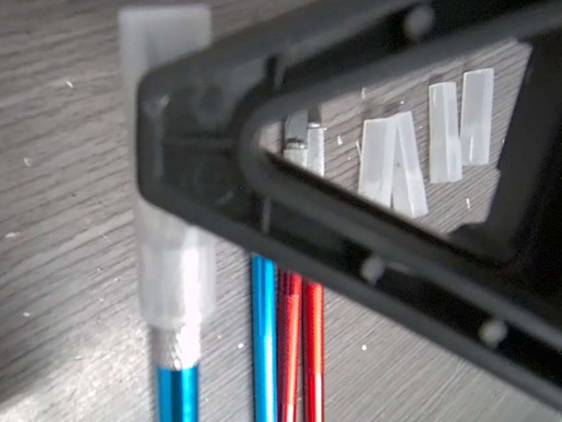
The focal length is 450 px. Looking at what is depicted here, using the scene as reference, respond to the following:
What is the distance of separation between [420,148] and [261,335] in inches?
4.51

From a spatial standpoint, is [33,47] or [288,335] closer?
[33,47]

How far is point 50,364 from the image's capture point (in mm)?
105

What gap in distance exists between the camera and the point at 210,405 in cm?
14.8

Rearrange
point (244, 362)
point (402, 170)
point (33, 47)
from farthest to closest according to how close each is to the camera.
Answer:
point (402, 170)
point (244, 362)
point (33, 47)

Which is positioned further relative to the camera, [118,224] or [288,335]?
[288,335]

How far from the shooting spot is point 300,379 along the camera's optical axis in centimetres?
18.0

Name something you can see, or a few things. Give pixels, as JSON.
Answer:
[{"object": "translucent protective cap", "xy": [174, 274]}]

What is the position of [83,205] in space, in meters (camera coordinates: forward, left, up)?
(0.110, 0.051, 0.002)

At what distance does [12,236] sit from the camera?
9.7 cm

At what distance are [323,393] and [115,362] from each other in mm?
93

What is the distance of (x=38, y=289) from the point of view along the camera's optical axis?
0.102 m

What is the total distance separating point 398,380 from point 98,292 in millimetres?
170

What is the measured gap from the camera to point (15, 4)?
96 mm

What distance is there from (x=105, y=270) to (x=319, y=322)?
0.290ft

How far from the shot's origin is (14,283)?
9.8 centimetres

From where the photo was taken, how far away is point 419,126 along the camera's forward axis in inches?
8.75

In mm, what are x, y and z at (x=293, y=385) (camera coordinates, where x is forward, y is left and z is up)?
(167, -4, -60)
